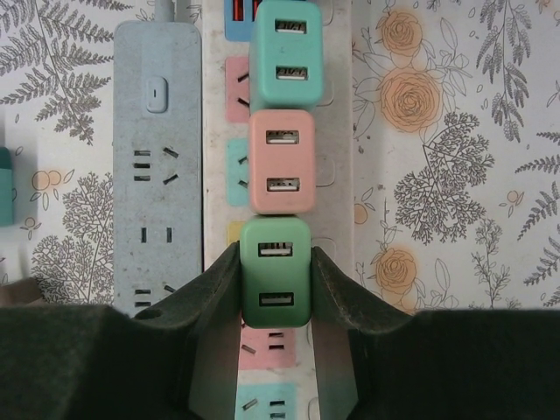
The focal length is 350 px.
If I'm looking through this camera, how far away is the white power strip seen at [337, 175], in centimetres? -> Roughly 17.9 cm.
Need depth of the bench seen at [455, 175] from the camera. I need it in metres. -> Roughly 0.216 m.
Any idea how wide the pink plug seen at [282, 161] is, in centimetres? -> Roughly 2.5 cm.
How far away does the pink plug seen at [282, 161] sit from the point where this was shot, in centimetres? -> Roughly 13.1 cm.
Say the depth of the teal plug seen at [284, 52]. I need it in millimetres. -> Roughly 130 mm.
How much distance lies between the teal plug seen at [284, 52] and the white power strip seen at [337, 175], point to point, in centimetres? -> Roughly 7.0 cm.
